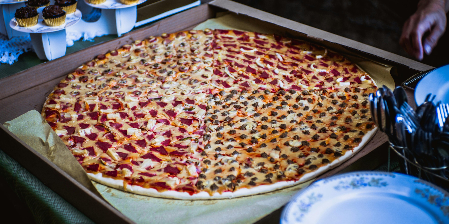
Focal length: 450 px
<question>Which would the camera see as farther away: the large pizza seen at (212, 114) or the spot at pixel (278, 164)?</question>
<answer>the large pizza seen at (212, 114)</answer>
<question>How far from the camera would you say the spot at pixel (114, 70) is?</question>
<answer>95.5 centimeters</answer>
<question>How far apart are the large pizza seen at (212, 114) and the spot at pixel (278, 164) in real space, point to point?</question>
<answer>17.5 centimeters</answer>
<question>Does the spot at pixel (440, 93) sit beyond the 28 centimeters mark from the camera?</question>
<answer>yes</answer>
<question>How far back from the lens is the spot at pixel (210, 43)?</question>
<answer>104.1 centimeters</answer>
